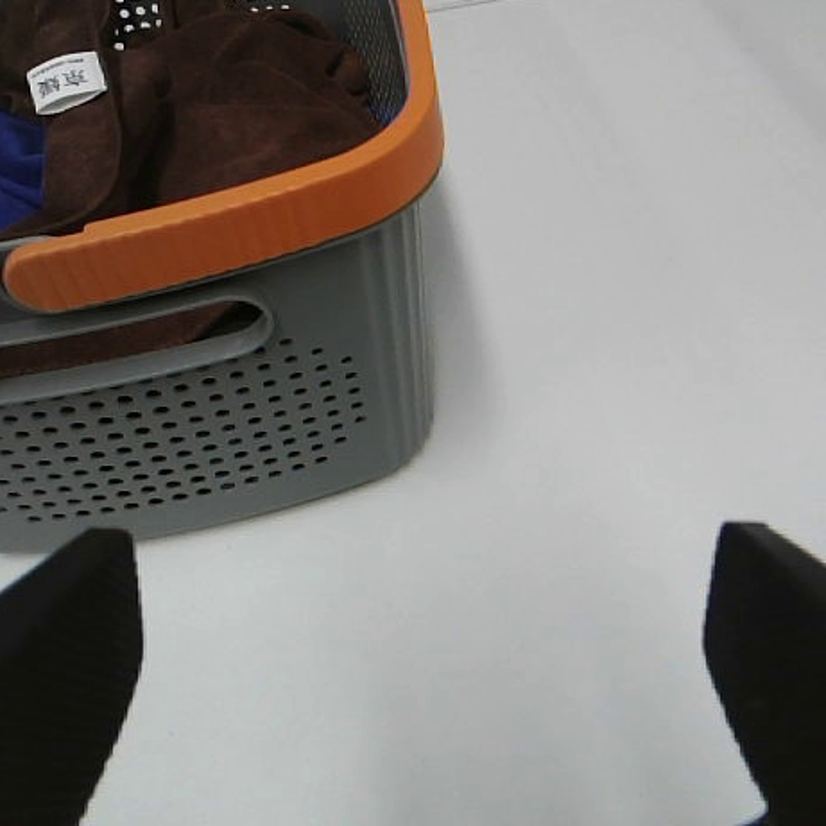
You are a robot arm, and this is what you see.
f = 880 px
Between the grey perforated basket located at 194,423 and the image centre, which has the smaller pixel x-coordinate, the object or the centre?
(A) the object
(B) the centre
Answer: A
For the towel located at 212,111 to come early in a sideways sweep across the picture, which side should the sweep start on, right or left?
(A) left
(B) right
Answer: A
